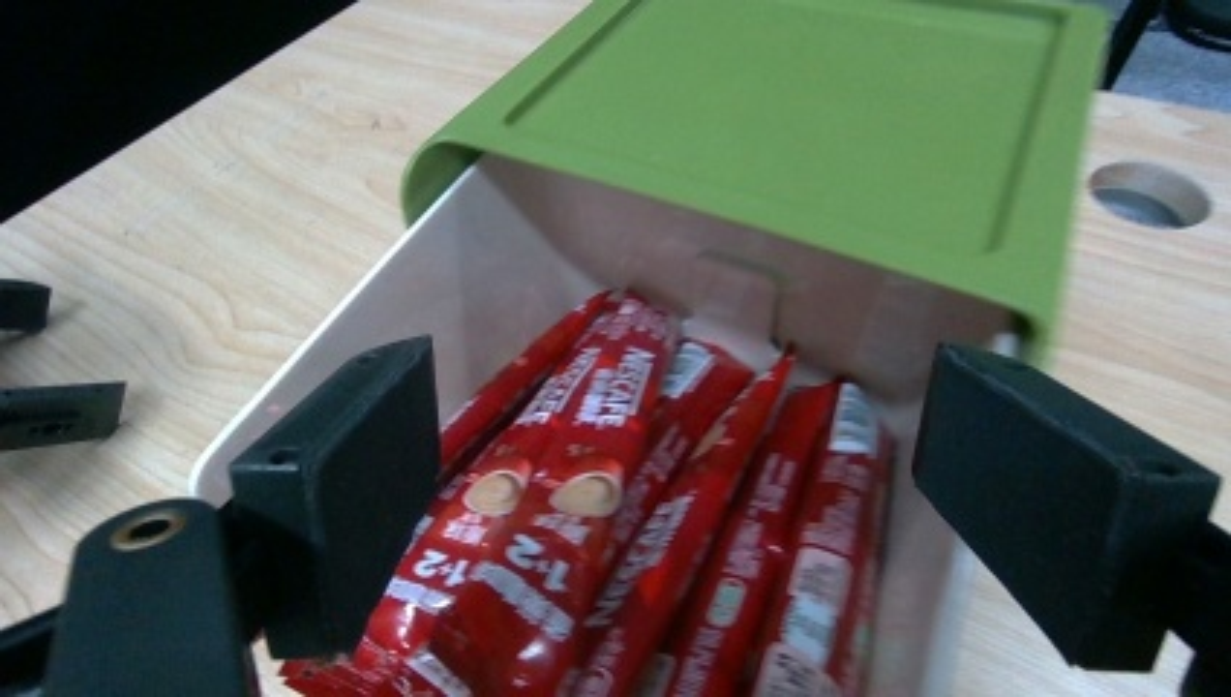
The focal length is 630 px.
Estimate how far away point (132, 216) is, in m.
0.354
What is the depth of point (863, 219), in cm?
13.0
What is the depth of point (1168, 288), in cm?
26.8
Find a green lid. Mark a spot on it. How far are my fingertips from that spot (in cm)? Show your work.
Where the fingertips would meet: at (663, 396), depth: about 11.2 cm
Green lid: at (860, 123), depth: about 15.1 cm
Ahead = object depth - fingertip depth = 15.1 - 11.2 = 3.9 cm
Right of the fingertips: about 5.1 cm
Down from the fingertips: about -6.3 cm
Total distance = sqrt(ahead^2 + right^2 + down^2) = sqrt(3.9^2 + 5.1^2 + (-6.3)^2) = 9.0 cm
